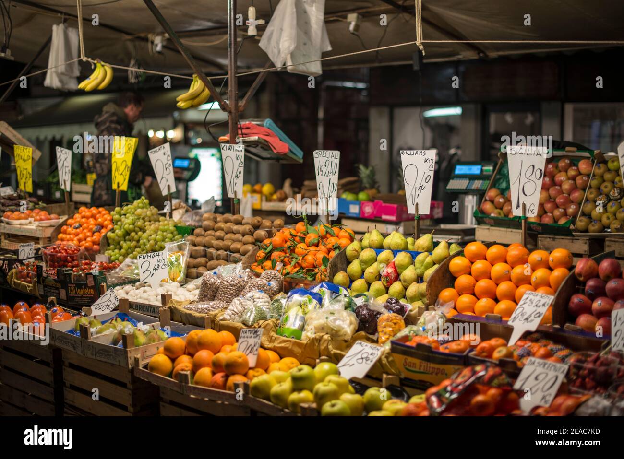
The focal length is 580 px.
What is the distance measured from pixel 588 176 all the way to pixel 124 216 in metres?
4.06

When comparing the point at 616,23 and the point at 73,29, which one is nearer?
the point at 616,23

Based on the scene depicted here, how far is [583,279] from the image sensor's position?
3.00 meters

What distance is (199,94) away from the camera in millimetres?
5379

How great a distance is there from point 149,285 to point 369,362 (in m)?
2.27

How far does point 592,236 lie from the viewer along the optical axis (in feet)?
15.3

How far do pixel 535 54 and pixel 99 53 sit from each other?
18.3 ft

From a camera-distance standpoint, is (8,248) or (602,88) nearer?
(8,248)

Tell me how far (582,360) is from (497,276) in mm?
898

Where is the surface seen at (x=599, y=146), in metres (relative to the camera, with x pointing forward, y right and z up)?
(7.59, 3.73, 1.08)

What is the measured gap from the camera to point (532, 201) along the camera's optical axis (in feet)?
11.0

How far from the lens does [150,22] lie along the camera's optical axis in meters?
6.28

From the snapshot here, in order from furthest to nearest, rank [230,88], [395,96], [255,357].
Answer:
[395,96] > [230,88] > [255,357]

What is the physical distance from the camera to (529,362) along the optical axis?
228 cm

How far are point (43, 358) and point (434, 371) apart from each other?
2512 mm

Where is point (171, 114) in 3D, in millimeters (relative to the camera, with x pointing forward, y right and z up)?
(9516, -2293, 1875)

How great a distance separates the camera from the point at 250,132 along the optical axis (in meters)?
5.00

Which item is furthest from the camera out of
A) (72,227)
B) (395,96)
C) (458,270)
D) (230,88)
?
(395,96)

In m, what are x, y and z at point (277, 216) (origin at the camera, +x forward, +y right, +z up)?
(7.23, -0.42, 0.16)

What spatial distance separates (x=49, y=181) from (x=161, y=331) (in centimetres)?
628

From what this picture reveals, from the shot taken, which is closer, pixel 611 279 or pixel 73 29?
pixel 611 279

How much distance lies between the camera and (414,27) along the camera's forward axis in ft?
19.2

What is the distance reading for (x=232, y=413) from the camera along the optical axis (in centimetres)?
271
